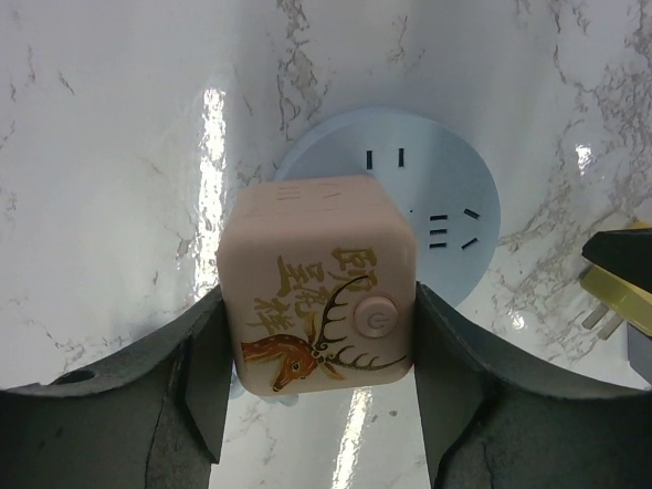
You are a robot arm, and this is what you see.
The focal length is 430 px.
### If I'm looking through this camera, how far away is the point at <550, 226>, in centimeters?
22.1 cm

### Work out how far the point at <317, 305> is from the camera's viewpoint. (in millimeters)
124 mm

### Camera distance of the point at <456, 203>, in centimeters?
18.0 cm

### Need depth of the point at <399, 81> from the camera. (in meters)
0.187 m

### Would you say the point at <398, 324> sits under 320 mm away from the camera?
yes

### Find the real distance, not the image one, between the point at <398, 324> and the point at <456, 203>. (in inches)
2.9 in

